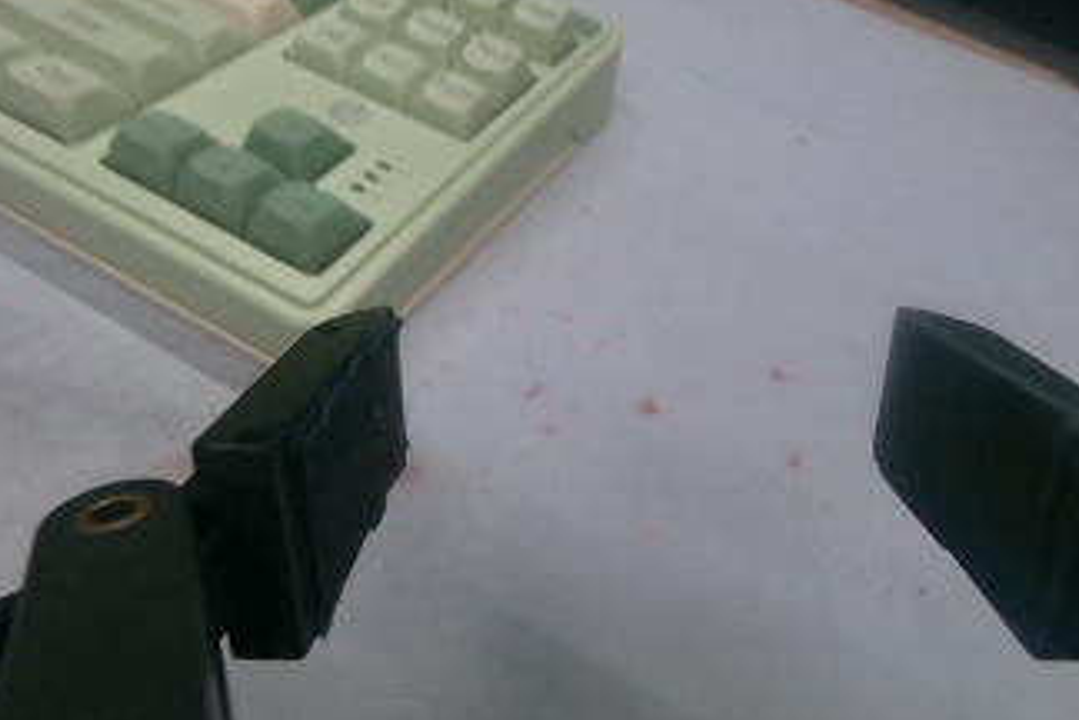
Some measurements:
What gripper opening do I need for the arrow keys? Approximately 0.016 m
What is the distance between the camera and the arrow keys? Approximately 0.150 m
